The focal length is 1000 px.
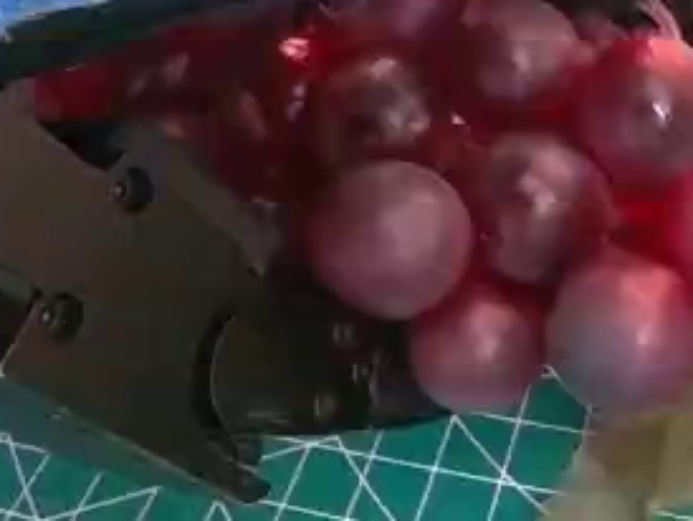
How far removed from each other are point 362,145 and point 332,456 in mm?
57

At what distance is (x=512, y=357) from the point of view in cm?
11.1

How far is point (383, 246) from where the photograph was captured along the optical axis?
10.3cm

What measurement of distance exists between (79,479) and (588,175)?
9.1 cm

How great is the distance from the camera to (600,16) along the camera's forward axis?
109 mm

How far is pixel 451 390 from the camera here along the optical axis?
4.35 inches

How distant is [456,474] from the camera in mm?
144

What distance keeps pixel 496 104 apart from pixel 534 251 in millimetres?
18

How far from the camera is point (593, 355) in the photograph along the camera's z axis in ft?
0.342

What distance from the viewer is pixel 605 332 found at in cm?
10.3

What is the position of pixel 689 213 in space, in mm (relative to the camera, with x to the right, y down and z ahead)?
(39, -5, 109)

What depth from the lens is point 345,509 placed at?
0.476 feet

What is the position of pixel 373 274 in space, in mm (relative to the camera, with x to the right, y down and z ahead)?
(3, 1, 104)

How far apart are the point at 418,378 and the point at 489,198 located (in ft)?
0.069

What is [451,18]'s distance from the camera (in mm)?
112

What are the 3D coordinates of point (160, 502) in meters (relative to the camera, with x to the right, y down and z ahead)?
(-0.025, 0.034, 0.153)
